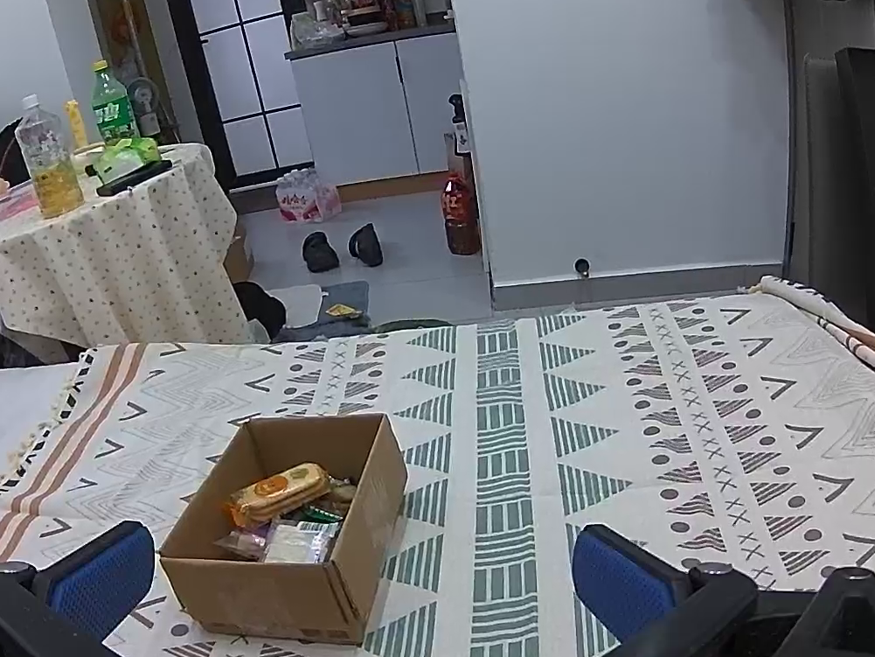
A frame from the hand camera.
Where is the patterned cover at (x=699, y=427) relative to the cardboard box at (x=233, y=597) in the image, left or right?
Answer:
right
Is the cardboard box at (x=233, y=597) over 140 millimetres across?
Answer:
yes
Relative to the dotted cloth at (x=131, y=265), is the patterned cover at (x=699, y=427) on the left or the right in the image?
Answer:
right
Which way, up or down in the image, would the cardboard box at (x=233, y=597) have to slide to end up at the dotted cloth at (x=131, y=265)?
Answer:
up
